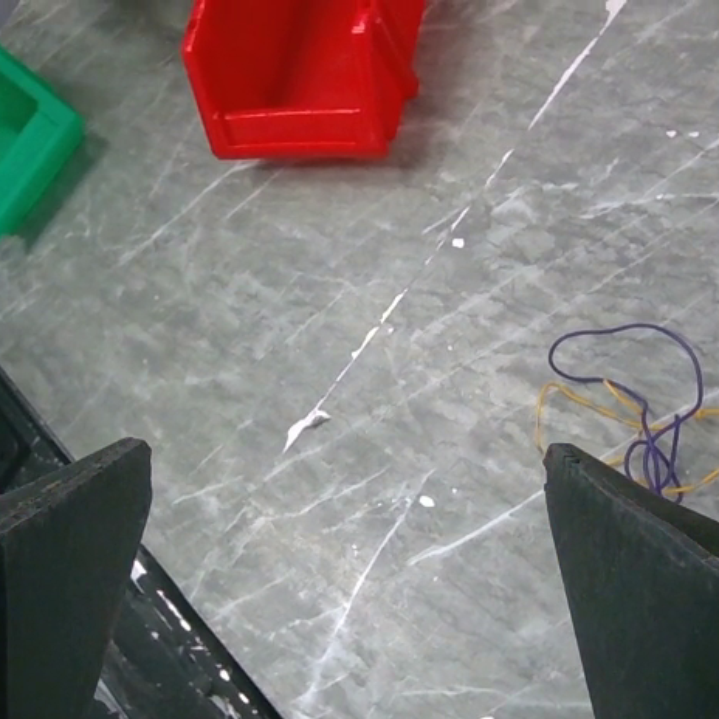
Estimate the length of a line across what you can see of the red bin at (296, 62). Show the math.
Actual size: about 13.3 cm
Edge pixels: (189, 79), (416, 79)
Size in pixels = 416 - 189 = 227 px
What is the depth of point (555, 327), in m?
0.343
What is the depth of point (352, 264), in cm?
39.9
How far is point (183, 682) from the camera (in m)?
0.372
